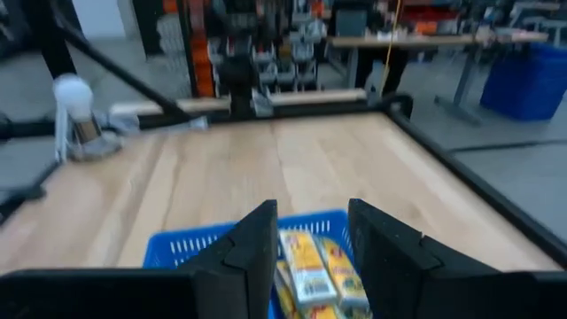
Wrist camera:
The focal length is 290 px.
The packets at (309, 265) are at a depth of 11.5 inches.
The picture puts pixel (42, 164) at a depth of 22.6 inches.
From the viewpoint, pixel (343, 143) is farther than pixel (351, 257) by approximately 12.1 inches.
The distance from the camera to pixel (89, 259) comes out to 14.3 inches.
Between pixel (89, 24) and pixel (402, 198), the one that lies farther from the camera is pixel (89, 24).
